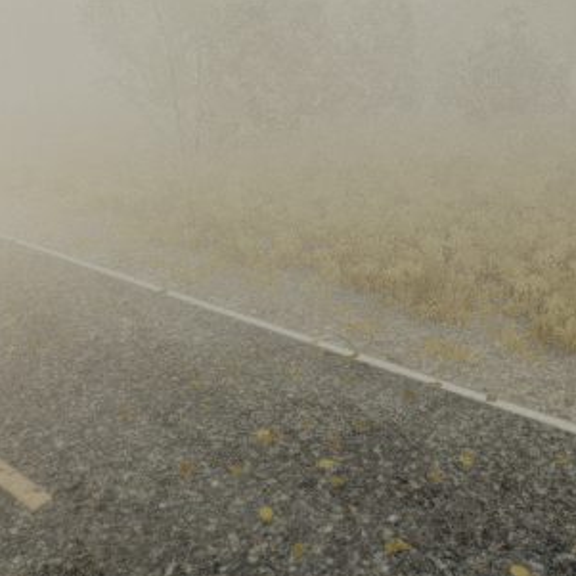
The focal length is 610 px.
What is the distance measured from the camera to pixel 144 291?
34.2 feet

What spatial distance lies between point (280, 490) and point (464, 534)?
1644 millimetres

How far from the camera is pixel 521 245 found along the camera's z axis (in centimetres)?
1067

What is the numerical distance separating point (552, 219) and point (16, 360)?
10340mm

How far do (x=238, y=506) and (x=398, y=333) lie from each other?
384cm

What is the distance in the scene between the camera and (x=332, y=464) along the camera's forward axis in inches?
232

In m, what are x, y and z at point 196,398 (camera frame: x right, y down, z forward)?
(-0.95, 1.20, 7.21)

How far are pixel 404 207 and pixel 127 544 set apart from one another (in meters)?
9.77

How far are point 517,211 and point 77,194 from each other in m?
11.7

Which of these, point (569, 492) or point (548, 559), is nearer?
point (548, 559)

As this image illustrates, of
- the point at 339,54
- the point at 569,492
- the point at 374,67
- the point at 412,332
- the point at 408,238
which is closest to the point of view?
the point at 569,492

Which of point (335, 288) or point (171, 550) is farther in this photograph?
point (335, 288)

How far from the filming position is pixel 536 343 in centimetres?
774

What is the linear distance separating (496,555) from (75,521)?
345cm

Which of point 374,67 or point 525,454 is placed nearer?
point 525,454

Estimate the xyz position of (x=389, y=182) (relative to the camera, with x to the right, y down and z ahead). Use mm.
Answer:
(2685, -2748, 15501)

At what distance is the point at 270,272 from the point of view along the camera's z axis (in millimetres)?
10953

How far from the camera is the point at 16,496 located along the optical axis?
6.05m

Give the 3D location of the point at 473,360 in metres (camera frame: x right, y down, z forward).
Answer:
(2.41, 0.93, 7.67)

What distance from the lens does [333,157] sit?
1876 cm

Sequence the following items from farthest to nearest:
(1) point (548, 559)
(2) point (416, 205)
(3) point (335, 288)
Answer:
(2) point (416, 205) → (3) point (335, 288) → (1) point (548, 559)

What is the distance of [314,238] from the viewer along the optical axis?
1241cm

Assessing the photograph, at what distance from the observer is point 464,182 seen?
15.5 meters
